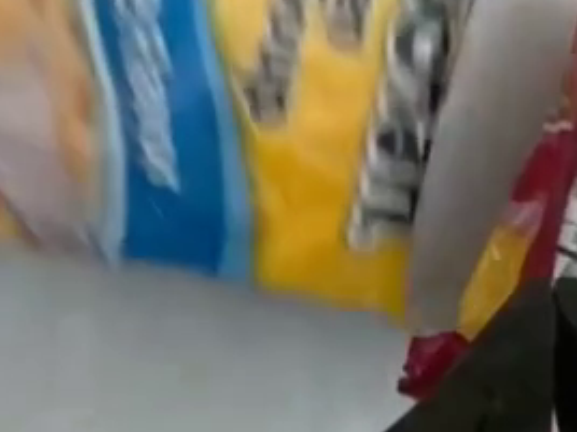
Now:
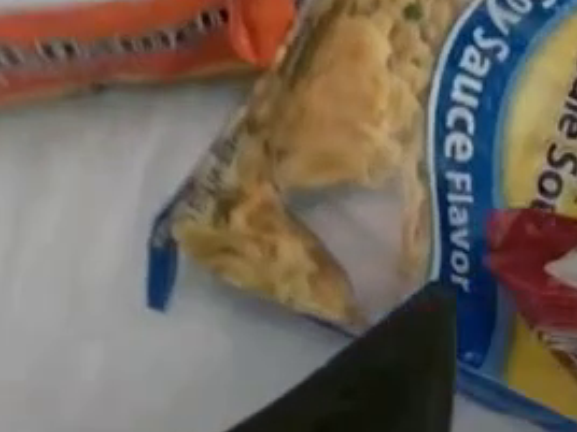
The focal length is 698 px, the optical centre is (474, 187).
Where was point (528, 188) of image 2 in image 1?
[250, 31]
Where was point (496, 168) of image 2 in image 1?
[196, 10]
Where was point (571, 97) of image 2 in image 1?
out of view
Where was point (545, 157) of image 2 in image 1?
out of view
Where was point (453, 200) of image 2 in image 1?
[132, 67]
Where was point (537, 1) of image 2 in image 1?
out of view
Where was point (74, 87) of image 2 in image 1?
out of view
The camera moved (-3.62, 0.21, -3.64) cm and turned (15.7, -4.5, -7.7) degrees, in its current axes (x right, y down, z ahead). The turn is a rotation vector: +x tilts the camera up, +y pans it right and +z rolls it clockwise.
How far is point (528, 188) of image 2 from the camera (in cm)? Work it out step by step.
In image 1: (250, 31)
Lens distortion: small
Corrected for the turn = (250, 31) rotated by (-15.7, 4.5, 7.7) degrees = (324, 202)
Parallax in x = 324 - 528 = -204 px
Pixels from centre = 324 - 474 = -150 px
Depth = (focal length × move right - pixels from centre × move ahead) / parallax = (698 × (-3.62) - (-150) × (-3.64)) / (-204) = (-2526.76 - 546) / (-204) = -3072.76 / (-204) = 15.1 cm
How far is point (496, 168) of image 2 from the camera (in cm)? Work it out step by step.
In image 1: (196, 10)
Lens distortion: small
Corrected for the turn = (196, 10) rotated by (-15.7, 4.5, 7.7) degrees = (278, 177)
Parallax in x = 278 - 496 = -218 px
Pixels from centre = 278 - 474 = -196 px
Depth = (focal length × move right - pixels from centre × move ahead) / parallax = (698 × (-3.62) - (-196) × (-3.64)) / (-218) = (-2526.76 - 713.44) / (-218) = -3240.2 / (-218) = 14.9 cm
